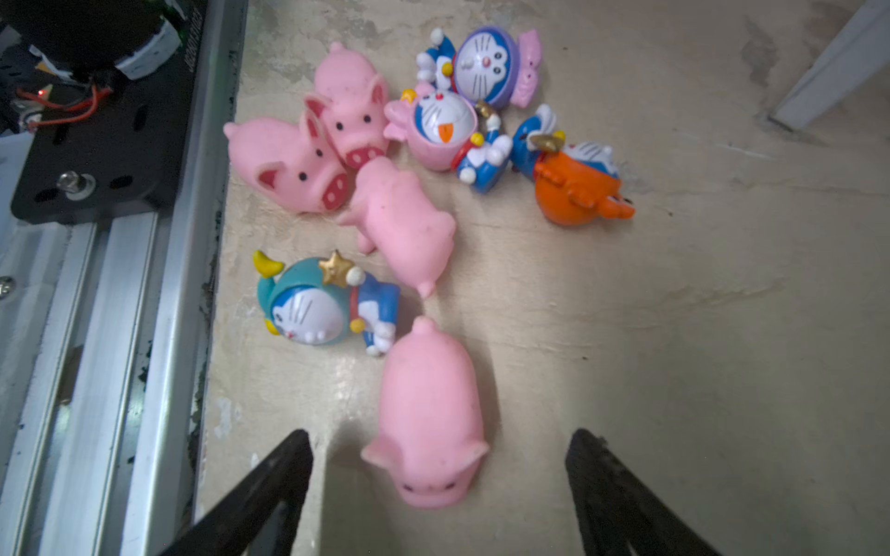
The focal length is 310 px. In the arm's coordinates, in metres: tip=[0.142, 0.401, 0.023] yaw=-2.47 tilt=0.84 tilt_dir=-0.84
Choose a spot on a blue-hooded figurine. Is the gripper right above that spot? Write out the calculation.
Blue-hooded figurine: pixel (318, 309)
Where the gripper would land: (436, 452)
Offset right in the picture ≈ -0.036 m
Offset up in the picture ≈ 0.039 m
Picture right, in the arm's axes = (cos(yaw), sin(yaw)) = (cos(-2.47), sin(-2.47)) = (-0.783, -0.622)
Picture up, in the arm's axes = (-sin(yaw), cos(yaw)) = (0.622, -0.783)
Move = offset right · picture right + offset up · picture up = -0.036 · (-0.783, -0.622) + 0.039 · (0.622, -0.783) = (0.052, -0.008) m
New position = tip + move = (0.142, 0.401) + (0.052, -0.008) = (0.194, 0.393) m
Length of the move = √(0.052² + (-0.008)²) = 0.053 m
Lined up (within 0.02 m)? 0.053 ≥ 0.02, so no
